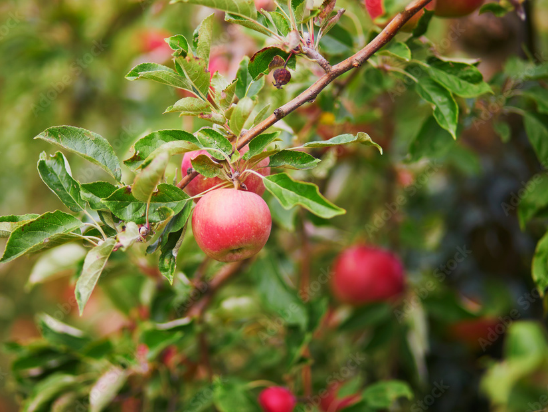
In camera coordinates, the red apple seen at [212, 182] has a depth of 57 centimetres.
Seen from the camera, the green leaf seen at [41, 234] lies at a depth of 54 centimetres.
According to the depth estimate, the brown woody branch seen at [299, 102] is 54 centimetres from the camera.
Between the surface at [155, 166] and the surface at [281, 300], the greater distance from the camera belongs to the surface at [281, 300].
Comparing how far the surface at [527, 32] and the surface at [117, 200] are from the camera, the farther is the surface at [527, 32].
